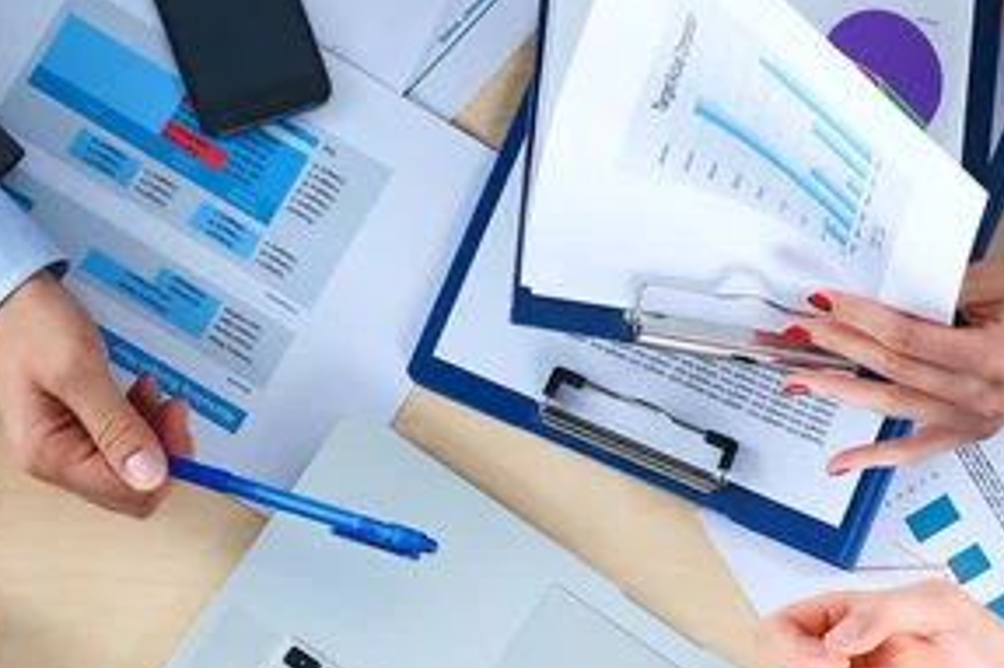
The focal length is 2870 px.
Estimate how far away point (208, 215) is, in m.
1.366
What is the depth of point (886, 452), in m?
1.334
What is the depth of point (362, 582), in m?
1.339
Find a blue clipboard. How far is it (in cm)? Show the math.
Location: (725, 498)
Edges: (425, 386), (984, 246)
Size in pixels = √((984 − 425)² + (386 − 246)²) = 576 px
Actual size ≈ 27.4 cm
Depth = focal length × actual size ÷ size in pixels = 2870 × 27.4 ÷ 576 = 136.5 cm
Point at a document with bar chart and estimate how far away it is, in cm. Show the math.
Location: (725, 152)
Edges: (571, 68), (956, 285)
Size in pixels = √((956 − 571)² + (285 − 68)²) = 442 px
Actual size ≈ 19.3 cm
Depth = focal length × actual size ÷ size in pixels = 2870 × 19.3 ÷ 442 = 125.3 cm
